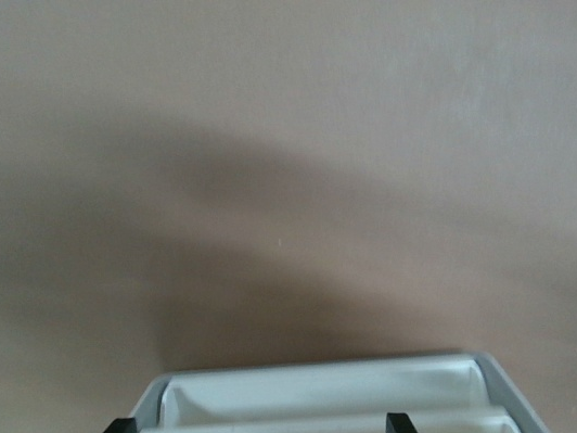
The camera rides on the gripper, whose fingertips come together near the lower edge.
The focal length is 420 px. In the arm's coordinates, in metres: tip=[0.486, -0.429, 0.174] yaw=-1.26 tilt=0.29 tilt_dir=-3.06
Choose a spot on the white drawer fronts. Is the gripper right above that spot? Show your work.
White drawer fronts: at (320, 396)
Spot straight below the gripper: (292, 262)
Offset right in the image: about 0.023 m
Offset up in the image: about -0.108 m
Image right, in the arm's axes = (cos(yaw), sin(yaw)) = (cos(-1.26), sin(-1.26)) = (0.306, -0.952)
Image up, in the arm's axes = (-sin(yaw), cos(yaw)) = (0.952, 0.306)
Move = offset right * image right + offset up * image up = 0.023 * (0.306, -0.952) + (-0.108) * (0.952, 0.306) = (-0.096, -0.055) m
New position = tip + move = (0.486, -0.429) + (-0.096, -0.055) = (0.390, -0.484) m
Distance to move = sqrt((-0.096)^2 + (-0.055)^2) = 0.111 m
Lined up (within 0.02 m)? 0.111 >= 0.02, so no
